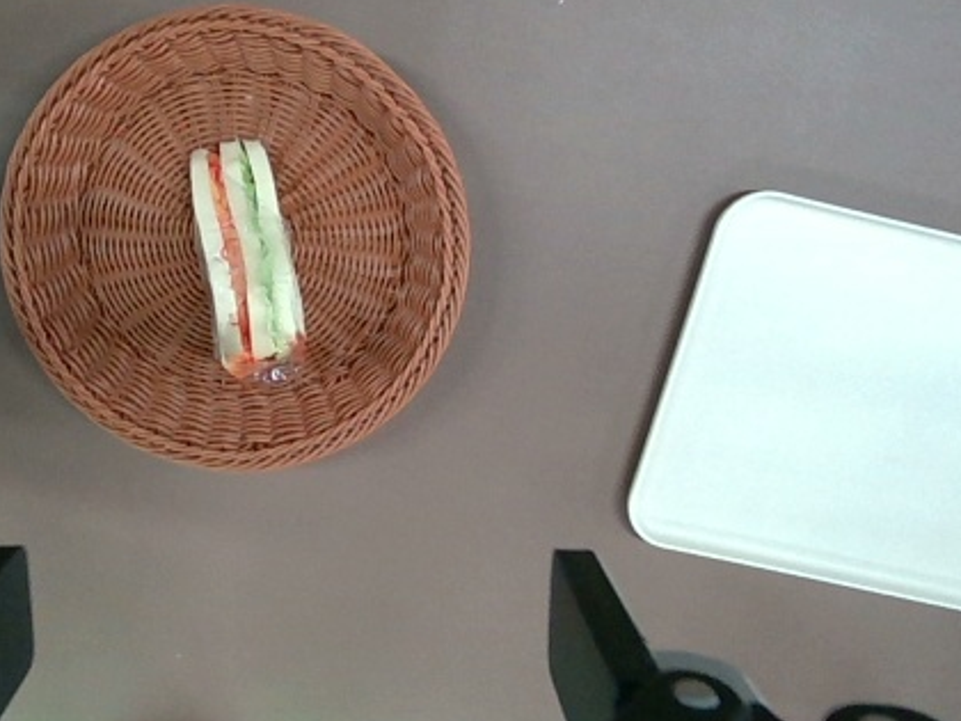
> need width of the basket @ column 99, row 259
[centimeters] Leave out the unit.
29.2
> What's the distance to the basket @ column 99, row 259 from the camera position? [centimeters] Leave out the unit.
59.7
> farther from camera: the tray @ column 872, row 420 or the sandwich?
tray
